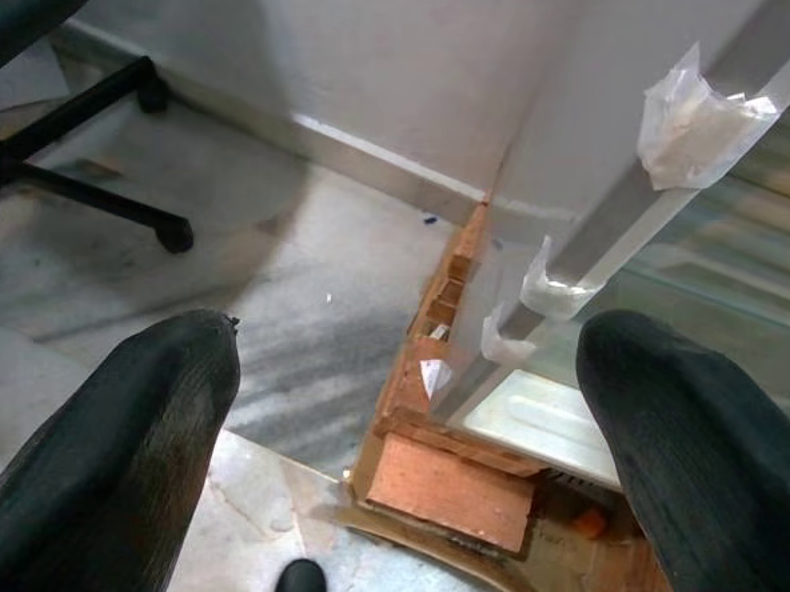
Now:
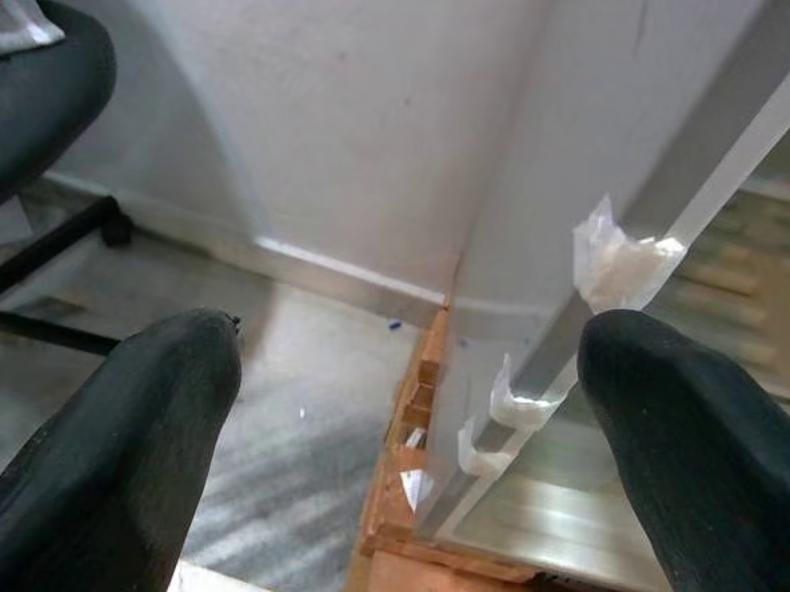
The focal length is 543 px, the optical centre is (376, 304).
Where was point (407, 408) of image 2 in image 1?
[433, 303]
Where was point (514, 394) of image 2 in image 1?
[549, 277]
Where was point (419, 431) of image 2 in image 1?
[443, 327]
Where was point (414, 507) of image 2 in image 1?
[430, 394]
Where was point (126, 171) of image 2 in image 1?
[163, 29]
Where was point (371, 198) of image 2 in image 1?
[419, 78]
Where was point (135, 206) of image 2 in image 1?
[172, 70]
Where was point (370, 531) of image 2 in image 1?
[385, 413]
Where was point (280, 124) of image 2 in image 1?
out of view
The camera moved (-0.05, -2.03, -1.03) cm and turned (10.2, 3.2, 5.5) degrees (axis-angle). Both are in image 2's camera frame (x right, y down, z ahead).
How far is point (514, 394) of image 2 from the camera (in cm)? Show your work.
Same point in image 1: (549, 277)
Lens distortion: small
With the camera's turn undone = (549, 277) rotated by (-10.2, -3.2, -5.5) degrees = (518, 359)
Disparity in y = 359 − 394 = -35 px
Pixels from centre = 359 − 304 = 55 px
Depth = (focal length × move down − pixels from centre × move ahead) / disparity = (543 × (-2.03) − 55 × (-1.03)) / (-35) = (-1102.29 − (-56.65)) / (-35) = -1045.64 / (-35) = 29.9 cm
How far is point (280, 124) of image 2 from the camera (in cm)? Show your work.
Same point in image 1: out of view, so can't triangulate
Depth ≈ 75.0 cm
